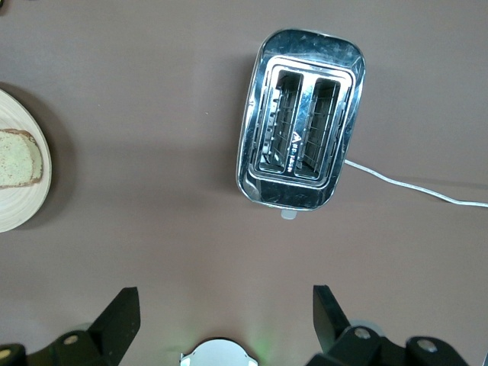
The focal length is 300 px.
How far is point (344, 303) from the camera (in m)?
0.697
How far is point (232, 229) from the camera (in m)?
0.643
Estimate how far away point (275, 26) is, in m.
0.545
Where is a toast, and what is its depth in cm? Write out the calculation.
Position in the image: (17, 158)
Opposite edges: (21, 130), (21, 186)
Apparent span = 186 - 130 = 56 px
Physical span: about 10.8 cm
Distance from the camera = focal length * physical span / apparent span = 300 * 10.8 / 56 = 57.9 cm
